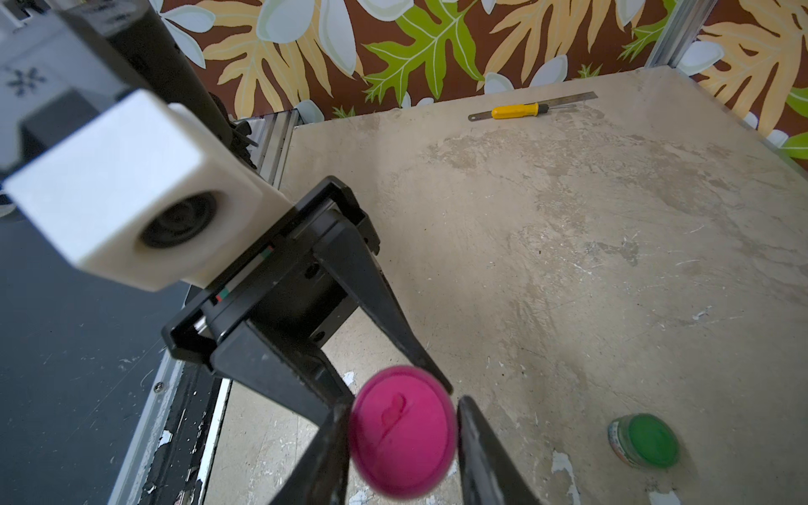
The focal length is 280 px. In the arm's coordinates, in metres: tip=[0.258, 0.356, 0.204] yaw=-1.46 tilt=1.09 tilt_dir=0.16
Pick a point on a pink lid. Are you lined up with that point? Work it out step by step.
Pink lid: pixel (402, 432)
Spot straight below the gripper: (404, 413)
Offset right in the picture ≈ 0.000 m
Offset up in the picture ≈ -0.006 m
Picture right, in the arm's axes = (cos(yaw), sin(yaw)) = (cos(-1.46), sin(-1.46)) = (0.111, -0.994)
Picture up, in the arm's axes = (-sin(yaw), cos(yaw)) = (0.994, 0.111)
Move = offset right × picture right + offset up × picture up = 0.000 × (0.111, -0.994) + (-0.006) × (0.994, 0.111) = (-0.006, -0.001) m
New position = tip + move = (0.258, 0.356) + (-0.006, -0.001) = (0.252, 0.355) m
Distance to move = √((-0.006)² + (-0.001)²) = 0.006 m
Lined up (within 0.02 m)? 0.006 < 0.02, so yes
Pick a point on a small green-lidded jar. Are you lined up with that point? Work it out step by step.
Small green-lidded jar: pixel (644, 440)
Spot straight below the gripper: (404, 413)
Offset right in the picture ≈ 0.166 m
Offset up in the picture ≈ 0.005 m (measured in the arm's xy plane; from this camera angle, the point appears below the landing spot)
Picture right, in the arm's axes = (cos(yaw), sin(yaw)) = (cos(-1.46), sin(-1.46)) = (0.111, -0.994)
Picture up, in the arm's axes = (-sin(yaw), cos(yaw)) = (0.994, 0.111)
Move = offset right × picture right + offset up × picture up = 0.166 × (0.111, -0.994) + 0.005 × (0.994, 0.111) = (0.023, -0.164) m
New position = tip + move = (0.258, 0.356) + (0.023, -0.164) = (0.281, 0.192) m
Distance to move = √(0.023² + (-0.164)²) = 0.166 m
Lined up (within 0.02 m)? 0.166 ≥ 0.02, so no
